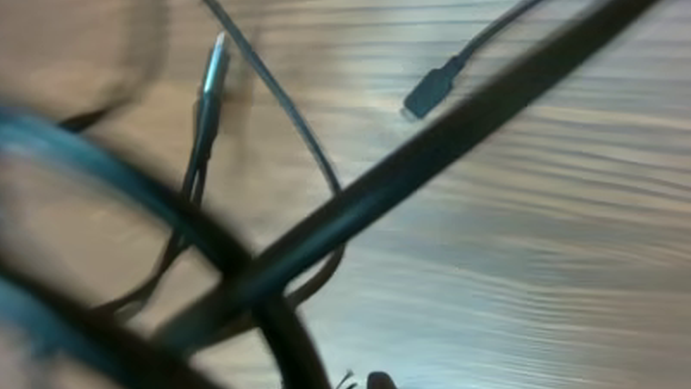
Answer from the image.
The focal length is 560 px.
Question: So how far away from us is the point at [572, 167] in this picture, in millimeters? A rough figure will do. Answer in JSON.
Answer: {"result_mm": 270}

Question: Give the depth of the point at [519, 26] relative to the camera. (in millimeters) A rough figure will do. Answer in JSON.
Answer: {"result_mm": 261}

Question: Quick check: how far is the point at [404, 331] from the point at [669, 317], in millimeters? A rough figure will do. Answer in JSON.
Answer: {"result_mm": 135}

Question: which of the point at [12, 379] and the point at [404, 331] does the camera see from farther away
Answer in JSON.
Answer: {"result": "point at [12, 379]"}

